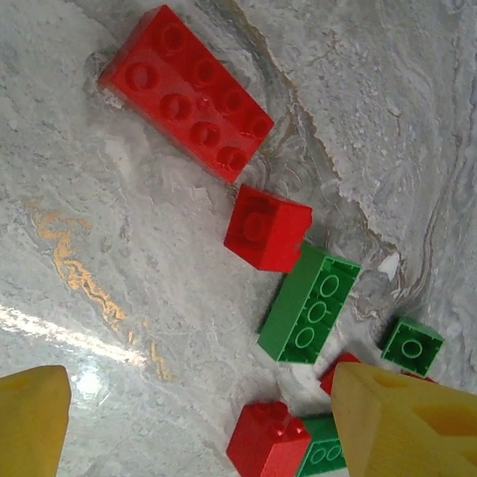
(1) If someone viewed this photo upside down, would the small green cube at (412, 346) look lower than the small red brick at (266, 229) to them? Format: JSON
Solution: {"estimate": "no"}
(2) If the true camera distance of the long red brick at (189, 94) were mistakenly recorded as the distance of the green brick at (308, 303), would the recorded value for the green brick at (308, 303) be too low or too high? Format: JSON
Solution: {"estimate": "too low"}
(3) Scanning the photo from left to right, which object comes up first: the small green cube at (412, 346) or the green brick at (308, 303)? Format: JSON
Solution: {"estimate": "the green brick"}
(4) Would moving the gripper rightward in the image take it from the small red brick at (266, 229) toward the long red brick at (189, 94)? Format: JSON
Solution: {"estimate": "no"}
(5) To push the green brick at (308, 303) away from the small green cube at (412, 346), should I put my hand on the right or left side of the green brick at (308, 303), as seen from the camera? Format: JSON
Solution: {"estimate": "right"}
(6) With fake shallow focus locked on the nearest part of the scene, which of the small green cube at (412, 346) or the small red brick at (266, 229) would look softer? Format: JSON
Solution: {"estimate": "the small green cube"}
